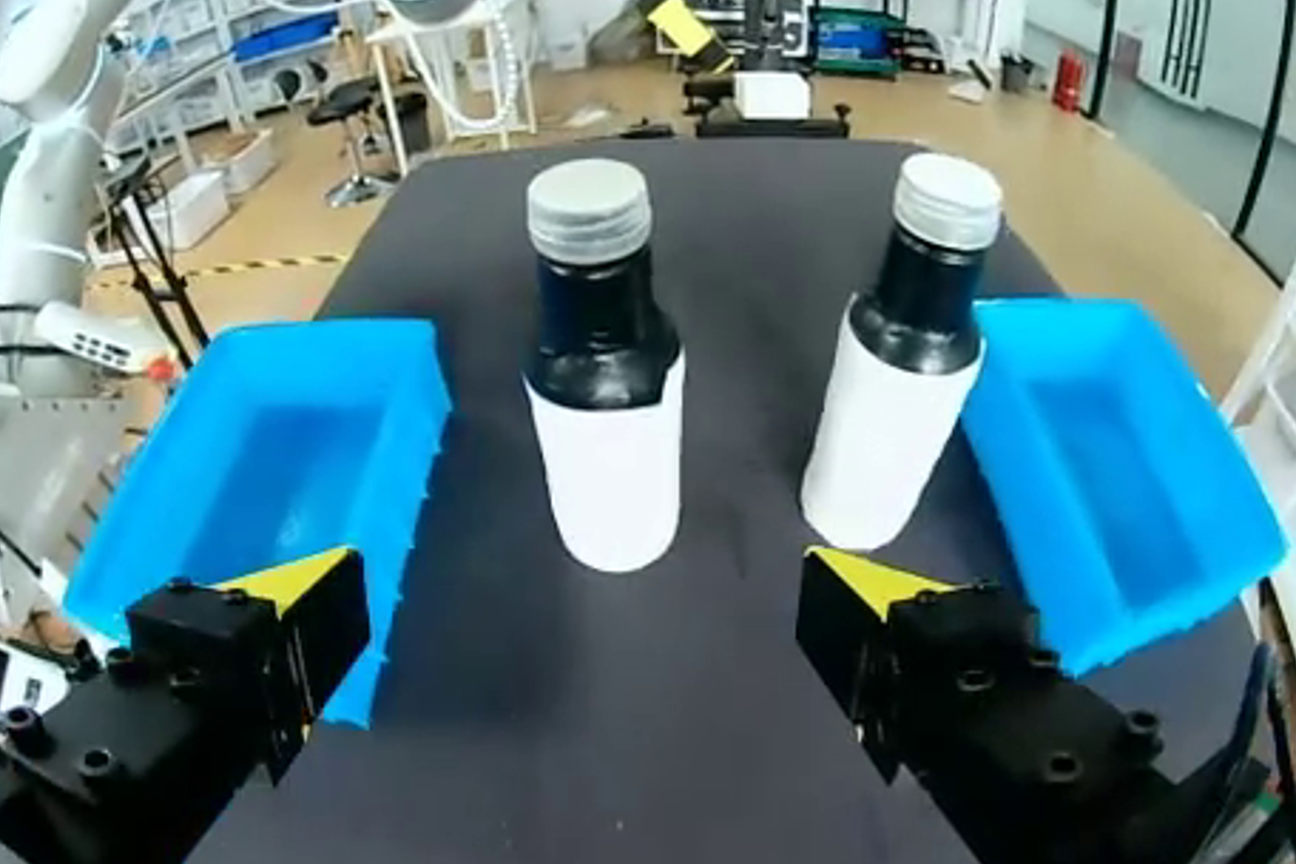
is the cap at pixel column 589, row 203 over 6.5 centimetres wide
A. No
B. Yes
A
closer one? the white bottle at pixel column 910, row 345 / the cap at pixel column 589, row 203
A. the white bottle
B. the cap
B
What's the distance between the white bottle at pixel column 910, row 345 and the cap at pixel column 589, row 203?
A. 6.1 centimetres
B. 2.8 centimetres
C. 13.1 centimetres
C
